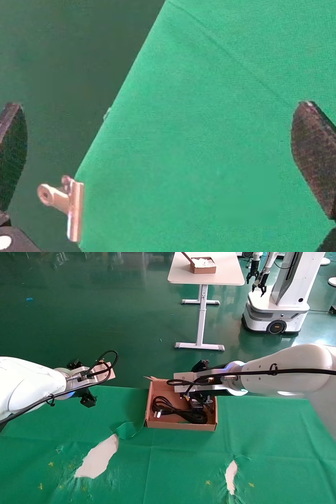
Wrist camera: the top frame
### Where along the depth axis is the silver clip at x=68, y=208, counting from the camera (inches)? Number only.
18.7

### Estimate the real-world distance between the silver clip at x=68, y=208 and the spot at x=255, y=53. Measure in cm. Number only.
29.1

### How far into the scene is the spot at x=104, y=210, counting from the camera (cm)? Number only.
44.3

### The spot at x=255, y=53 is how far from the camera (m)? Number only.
0.293

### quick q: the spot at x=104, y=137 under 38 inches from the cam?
yes

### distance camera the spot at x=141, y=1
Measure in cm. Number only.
35.2

